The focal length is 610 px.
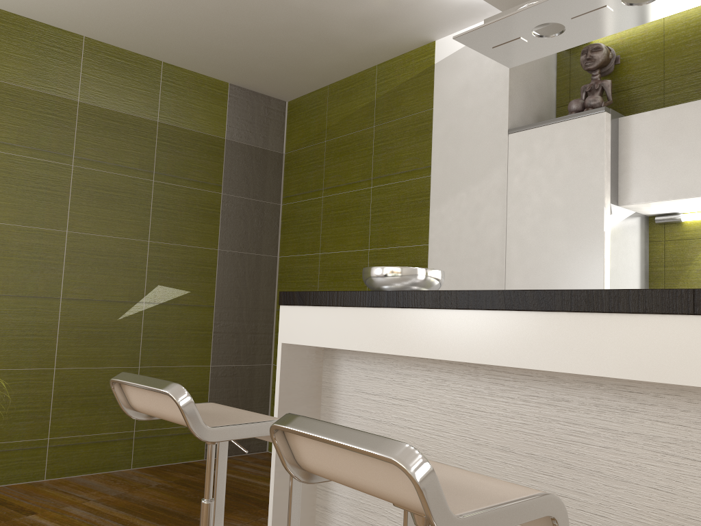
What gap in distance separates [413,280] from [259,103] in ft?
9.86

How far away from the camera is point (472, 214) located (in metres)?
3.37

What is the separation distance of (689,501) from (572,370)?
1.28 feet

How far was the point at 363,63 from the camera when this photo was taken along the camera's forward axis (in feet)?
13.4

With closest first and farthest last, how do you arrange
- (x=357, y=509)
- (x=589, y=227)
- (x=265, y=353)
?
(x=357, y=509) → (x=589, y=227) → (x=265, y=353)

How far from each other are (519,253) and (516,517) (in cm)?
221

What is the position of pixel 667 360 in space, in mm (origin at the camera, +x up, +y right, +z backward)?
(-201, 655, -1253)

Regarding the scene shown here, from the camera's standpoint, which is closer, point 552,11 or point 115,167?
point 552,11

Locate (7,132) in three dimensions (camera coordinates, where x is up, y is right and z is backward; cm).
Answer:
(76, -201, -356)

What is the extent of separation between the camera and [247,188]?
4.61 metres

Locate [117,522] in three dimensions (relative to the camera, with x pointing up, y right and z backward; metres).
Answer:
(-1.27, -1.14, -2.96)

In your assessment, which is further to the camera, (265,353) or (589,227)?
(265,353)

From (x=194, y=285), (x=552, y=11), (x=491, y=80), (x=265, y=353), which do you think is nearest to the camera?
(x=552, y=11)

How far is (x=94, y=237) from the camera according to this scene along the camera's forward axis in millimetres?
3855

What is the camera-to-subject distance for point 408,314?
1.82 meters

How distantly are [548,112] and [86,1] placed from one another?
2705 mm

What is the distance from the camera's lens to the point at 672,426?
1425 millimetres

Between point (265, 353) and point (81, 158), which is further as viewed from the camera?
point (265, 353)

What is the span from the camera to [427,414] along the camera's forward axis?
1.99 meters

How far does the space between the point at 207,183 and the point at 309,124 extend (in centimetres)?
89

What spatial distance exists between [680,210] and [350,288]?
2020 mm

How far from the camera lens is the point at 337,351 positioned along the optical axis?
7.77ft

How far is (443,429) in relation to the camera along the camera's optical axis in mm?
1935
